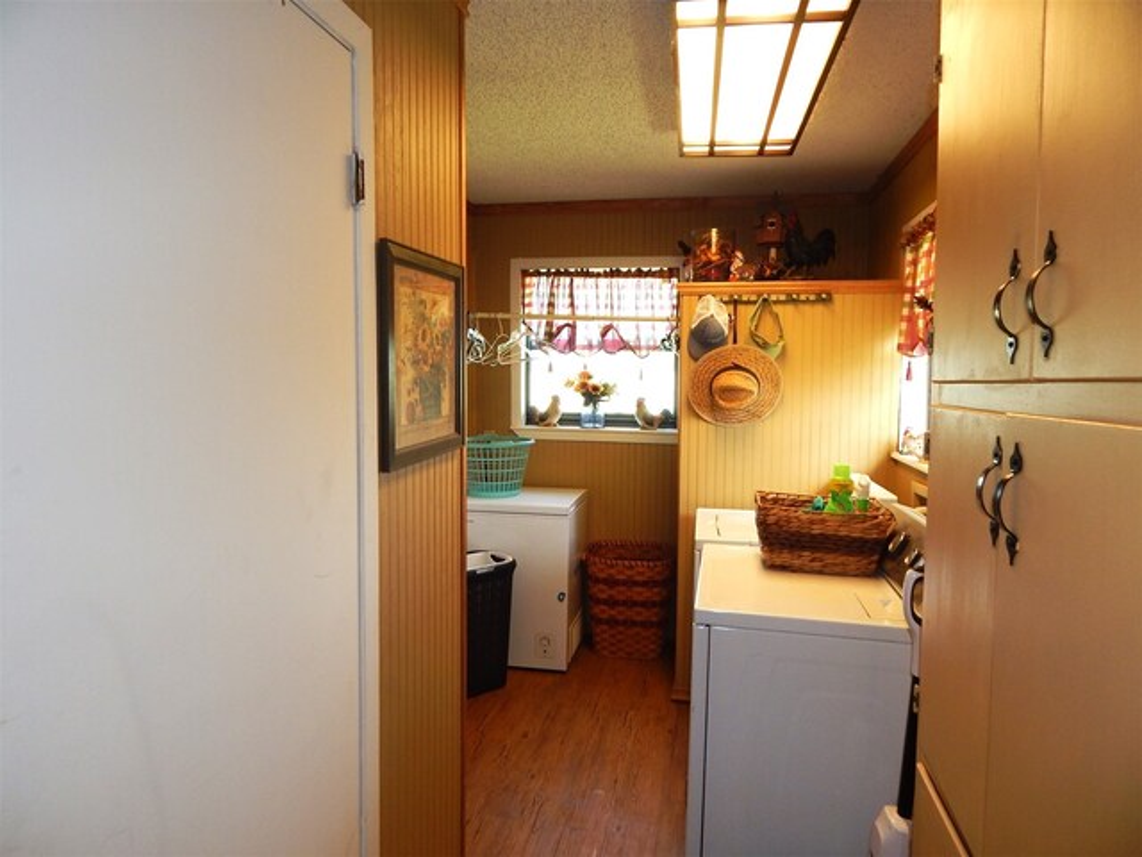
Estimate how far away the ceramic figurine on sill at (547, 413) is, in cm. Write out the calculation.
Edges: (526, 412), (561, 412)
Actual size ≈ 19.7 cm
Size in pixels = 561 - 526 = 35 px
Focal length ≈ 740 px
Depth = focal length · actual size / size in pixels = 740 · 19.7 / 35 = 416.5 cm
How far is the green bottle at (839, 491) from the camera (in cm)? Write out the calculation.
Edges: (842, 463), (838, 513)
Actual size ≈ 17.3 cm
Size in pixels = √((842 - 838)² + (513 - 463)²) = 50 px
Depth = focal length · actual size / size in pixels = 740 · 17.3 / 50 = 256.0 cm
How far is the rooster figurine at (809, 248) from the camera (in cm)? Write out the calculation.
Edges: (795, 215), (795, 274)
Actual size ≈ 26.9 cm
Size in pixels = 274 - 215 = 59 px
Depth = focal length · actual size / size in pixels = 740 · 26.9 / 59 = 337.4 cm
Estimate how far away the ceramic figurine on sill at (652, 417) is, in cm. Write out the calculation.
Edges: (634, 413), (672, 413)
Actual size ≈ 20.7 cm
Size in pixels = 672 - 634 = 38 px
Depth = focal length · actual size / size in pixels = 740 · 20.7 / 38 = 403.1 cm
